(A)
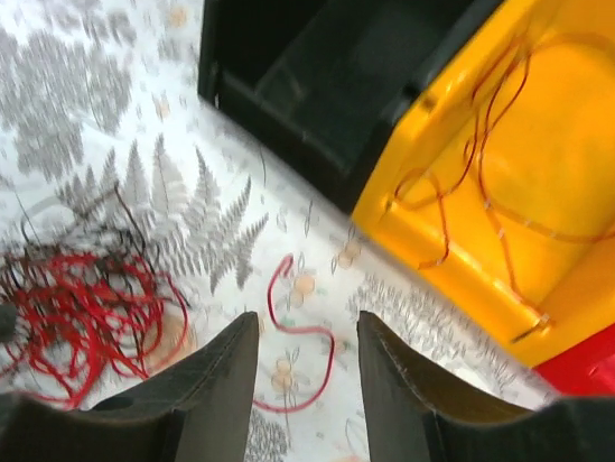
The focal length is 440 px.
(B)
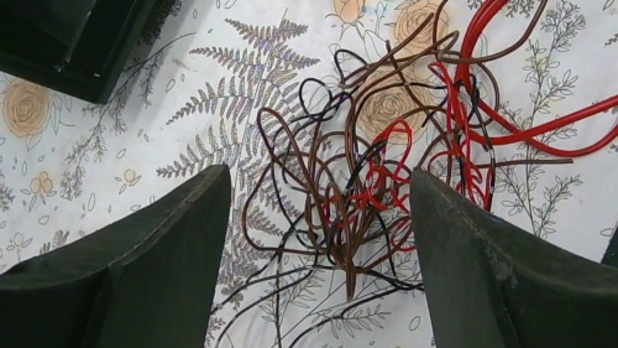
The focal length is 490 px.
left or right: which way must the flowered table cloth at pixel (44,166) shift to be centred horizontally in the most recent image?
Right.

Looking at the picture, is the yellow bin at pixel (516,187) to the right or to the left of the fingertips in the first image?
Right.

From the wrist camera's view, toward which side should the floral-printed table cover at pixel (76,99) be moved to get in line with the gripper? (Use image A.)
Right.

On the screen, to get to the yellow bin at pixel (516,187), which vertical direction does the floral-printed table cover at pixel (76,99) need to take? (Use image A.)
Down.

